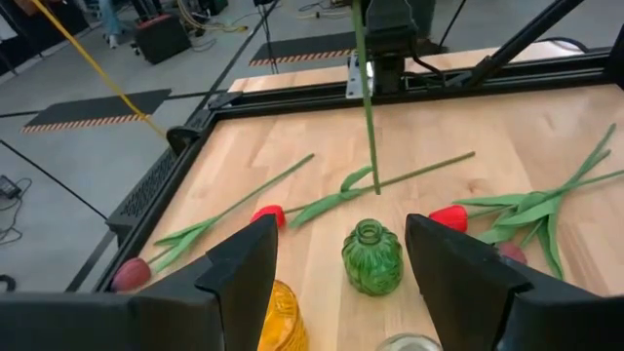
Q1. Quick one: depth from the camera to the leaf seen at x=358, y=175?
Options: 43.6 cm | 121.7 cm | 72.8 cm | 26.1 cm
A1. 43.6 cm

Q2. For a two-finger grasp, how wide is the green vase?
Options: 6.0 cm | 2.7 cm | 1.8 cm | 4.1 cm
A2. 6.0 cm

